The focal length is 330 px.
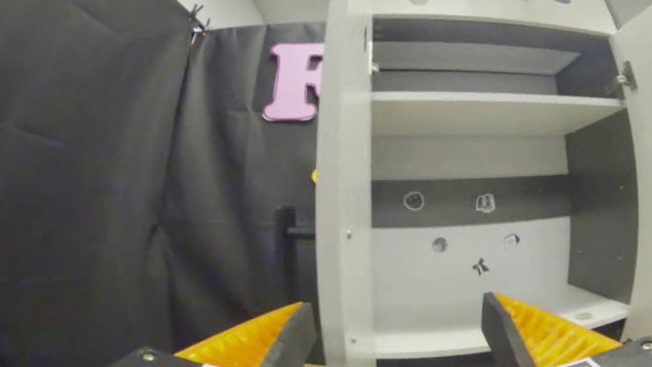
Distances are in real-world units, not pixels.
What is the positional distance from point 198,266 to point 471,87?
0.489 metres

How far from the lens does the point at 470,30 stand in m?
0.239

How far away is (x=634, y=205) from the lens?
192mm

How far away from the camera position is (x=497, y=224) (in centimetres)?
33.6

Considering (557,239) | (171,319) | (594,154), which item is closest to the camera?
(594,154)

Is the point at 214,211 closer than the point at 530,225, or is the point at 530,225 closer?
the point at 530,225

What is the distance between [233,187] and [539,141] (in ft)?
1.420

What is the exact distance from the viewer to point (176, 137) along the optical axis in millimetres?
486

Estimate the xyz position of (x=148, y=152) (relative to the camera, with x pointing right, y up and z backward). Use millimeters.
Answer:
(-273, 42, -432)

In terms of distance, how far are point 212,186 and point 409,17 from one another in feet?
1.258

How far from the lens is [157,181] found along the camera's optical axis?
453 mm

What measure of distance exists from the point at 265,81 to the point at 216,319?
1.470 ft

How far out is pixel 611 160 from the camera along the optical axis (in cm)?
22.6

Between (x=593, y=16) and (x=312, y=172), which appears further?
(x=312, y=172)

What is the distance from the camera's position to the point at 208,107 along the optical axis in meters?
0.497

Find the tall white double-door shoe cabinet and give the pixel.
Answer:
[477,118]

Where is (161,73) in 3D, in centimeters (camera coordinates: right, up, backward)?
(-28.3, 18.8, -45.3)

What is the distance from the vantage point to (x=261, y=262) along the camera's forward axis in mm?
465
